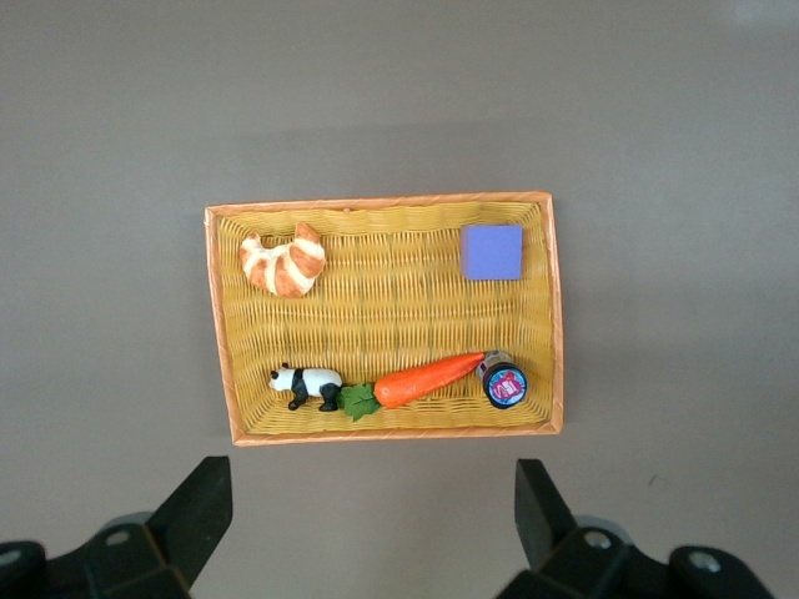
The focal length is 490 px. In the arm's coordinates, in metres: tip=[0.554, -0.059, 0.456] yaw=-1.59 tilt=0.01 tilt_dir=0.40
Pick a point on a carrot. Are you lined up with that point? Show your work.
Carrot: at (401, 387)
Where the gripper would land: (398, 327)
Gap right in the picture ≈ 0.002 m
Gap up in the picture ≈ -0.071 m
Picture right, in the arm's axes = (cos(yaw), sin(yaw)) = (cos(-1.59), sin(-1.59)) = (-0.019, -1.000)
Picture up, in the arm's axes = (-sin(yaw), cos(yaw)) = (1.000, -0.019)
Move = gap right × picture right + gap up × picture up = 0.002 × (-0.019, -1.000) + (-0.071) × (1.000, -0.019) = (-0.071, -0.001) m
Goal = tip + move = (0.554, -0.059) + (-0.071, -0.001) = (0.483, -0.060) m
Length of the move = √((-0.071)² + (-0.001)²) = 0.071 m
Lined up (within 0.02 m)? 0.071 ≥ 0.02, so no
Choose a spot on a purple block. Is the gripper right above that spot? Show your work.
Purple block: at (490, 246)
Where the gripper would land: (398, 327)
Gap right in the picture ≈ 0.105 m
Gap up in the picture ≈ 0.096 m
Picture right, in the arm's axes = (cos(yaw), sin(yaw)) = (cos(-1.59), sin(-1.59)) = (-0.019, -1.000)
Picture up, in the arm's axes = (-sin(yaw), cos(yaw)) = (1.000, -0.019)
Move = gap right × picture right + gap up × picture up = 0.105 × (-0.019, -1.000) + 0.096 × (1.000, -0.019) = (0.094, -0.107) m
Goal = tip + move = (0.554, -0.059) + (0.094, -0.107) = (0.648, -0.166) m
Length of the move = √(0.094² + (-0.107)²) = 0.142 m
Lined up (within 0.02 m)? 0.142 ≥ 0.02, so no
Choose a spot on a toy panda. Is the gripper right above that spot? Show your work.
Toy panda: at (306, 381)
Where the gripper would land: (398, 327)
Gap right in the picture ≈ -0.114 m
Gap up in the picture ≈ -0.061 m
Picture right, in the arm's axes = (cos(yaw), sin(yaw)) = (cos(-1.59), sin(-1.59)) = (-0.019, -1.000)
Picture up, in the arm's axes = (-sin(yaw), cos(yaw)) = (1.000, -0.019)
Move = gap right × picture right + gap up × picture up = -0.114 × (-0.019, -1.000) + (-0.061) × (1.000, -0.019) = (-0.059, 0.115) m
Goal = tip + move = (0.554, -0.059) + (-0.059, 0.115) = (0.495, 0.056) m
Length of the move = √((-0.059)² + 0.115²) = 0.129 m
Lined up (within 0.02 m)? 0.129 ≥ 0.02, so no
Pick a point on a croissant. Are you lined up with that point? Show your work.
Croissant: at (287, 268)
Where the gripper would land: (398, 327)
Gap right in the picture ≈ -0.125 m
Gap up in the picture ≈ 0.077 m
Picture right, in the arm's axes = (cos(yaw), sin(yaw)) = (cos(-1.59), sin(-1.59)) = (-0.019, -1.000)
Picture up, in the arm's axes = (-sin(yaw), cos(yaw)) = (1.000, -0.019)
Move = gap right × picture right + gap up × picture up = -0.125 × (-0.019, -1.000) + 0.077 × (1.000, -0.019) = (0.079, 0.124) m
Goal = tip + move = (0.554, -0.059) + (0.079, 0.124) = (0.633, 0.065) m
Length of the move = √(0.079² + 0.124²) = 0.147 m
Lined up (within 0.02 m)? 0.147 ≥ 0.02, so no
